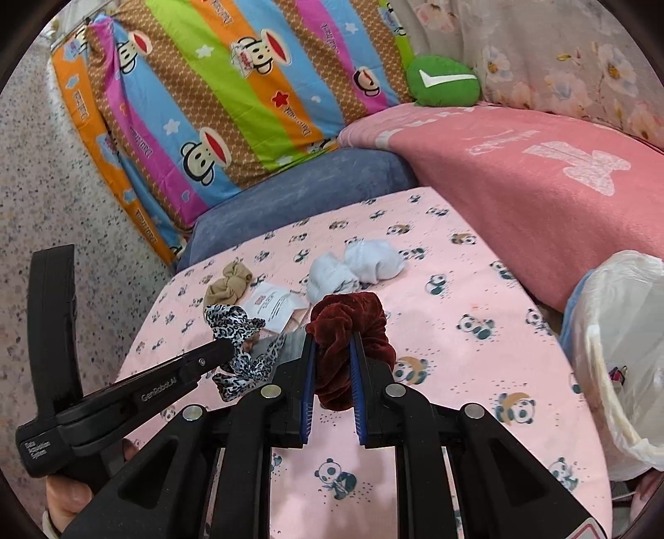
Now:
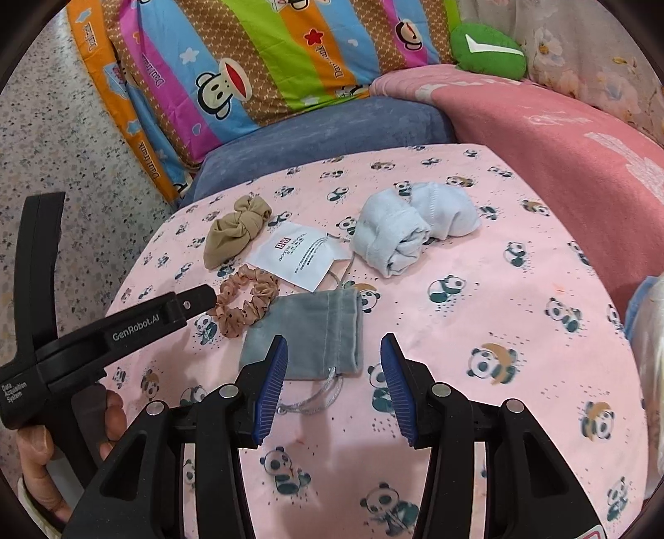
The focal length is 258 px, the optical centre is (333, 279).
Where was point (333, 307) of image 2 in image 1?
[292, 342]
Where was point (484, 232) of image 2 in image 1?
[412, 271]
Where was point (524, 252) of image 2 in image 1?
[444, 281]
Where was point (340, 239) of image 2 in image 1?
[300, 293]
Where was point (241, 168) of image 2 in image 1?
[227, 233]
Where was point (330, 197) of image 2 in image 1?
[295, 259]
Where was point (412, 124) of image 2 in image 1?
[373, 174]
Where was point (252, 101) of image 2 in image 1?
[232, 166]
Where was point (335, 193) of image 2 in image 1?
[300, 254]
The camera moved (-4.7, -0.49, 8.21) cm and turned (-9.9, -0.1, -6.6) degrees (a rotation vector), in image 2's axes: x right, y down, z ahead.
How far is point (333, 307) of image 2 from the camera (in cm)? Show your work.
Same point in image 1: (292, 342)
Lens distortion: small
Without the rotation = (292, 342) rotated by (9.9, 0.1, 6.6) degrees = (289, 291)
Parallax in x = 289 - 333 = -44 px
Pixels from centre = 289 - 333 = -44 px
Depth = (focal length × move right - pixels from centre × move ahead) / parallax = (258 × (-4.7) - (-44) × 8.21) / (-44) = (-1212.6 - (-361.24)) / (-44) = -851.36 / (-44) = 19.3 cm
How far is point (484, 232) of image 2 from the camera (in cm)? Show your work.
Same point in image 1: (412, 271)
Lens distortion: too large to triangulate
Estimated depth ≈ 21.5 cm
